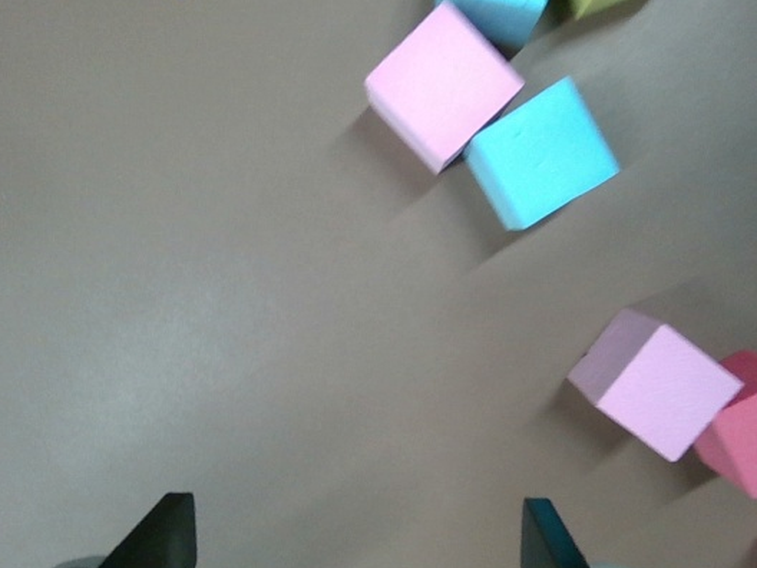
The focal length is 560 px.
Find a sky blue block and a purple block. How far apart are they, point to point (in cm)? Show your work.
Sky blue block: at (544, 152), depth ≈ 30.2 cm
Purple block: at (645, 377), depth ≈ 31.4 cm
Gap in the image plane ≈ 13.8 cm
Depth gap = 31.4 - 30.2 = 1.2 cm
Distance = √(gap in the image plane² + depth gap²) = √(13.8² + 1.2²) = 13.9 cm
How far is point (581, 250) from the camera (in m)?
0.368
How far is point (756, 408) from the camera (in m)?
0.317
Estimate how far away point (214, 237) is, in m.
0.377
